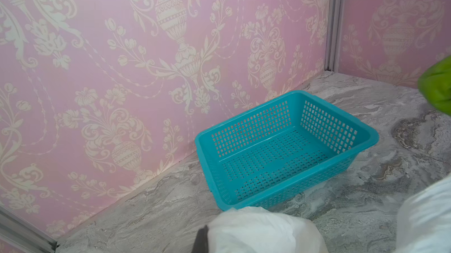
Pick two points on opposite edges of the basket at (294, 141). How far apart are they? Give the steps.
True size ~ 36.9 cm
Edges: (207, 182), (353, 116)
Apparent size = sqrt((353 - 207)**2 + (182 - 116)**2) = 160 px
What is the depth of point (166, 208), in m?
0.533
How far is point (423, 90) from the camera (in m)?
0.245
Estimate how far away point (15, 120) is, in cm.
43.1
